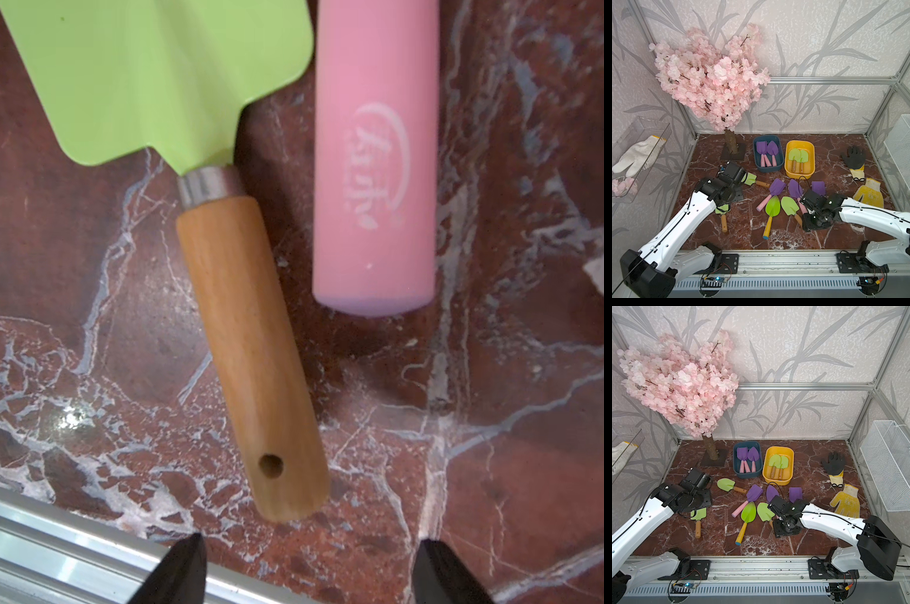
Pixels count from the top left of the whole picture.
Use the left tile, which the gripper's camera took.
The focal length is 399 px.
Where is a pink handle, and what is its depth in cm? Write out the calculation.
Position in the image: (376, 154)
Edges: (315, 143), (437, 144)
Apparent size = √((437 - 315)² + (144 - 143)²) = 122 px
Real size ≈ 2.3 cm
Depth = focal length × real size / apparent size = 399 × 2.3 / 122 = 7.5 cm
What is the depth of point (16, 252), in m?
0.137
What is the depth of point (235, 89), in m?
0.100
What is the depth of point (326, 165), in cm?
7.7
